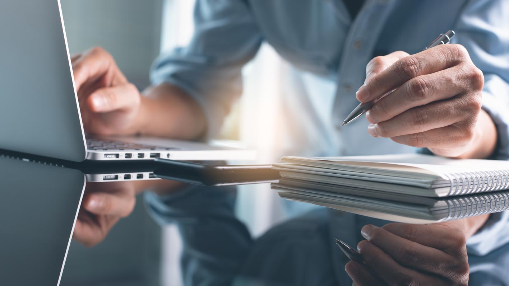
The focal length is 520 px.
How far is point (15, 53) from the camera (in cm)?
49.8
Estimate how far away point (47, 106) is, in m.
0.490
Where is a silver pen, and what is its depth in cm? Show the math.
Position in the image: (370, 104)
Edges: (342, 125), (452, 30)
Size in the image = √((452 - 342)² + (125 - 30)²) = 145 px
Real size ≈ 13.0 cm
Distance from the camera = focal length · real size / size in the image = 520 · 13.0 / 145 = 46.6 cm
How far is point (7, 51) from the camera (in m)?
0.503
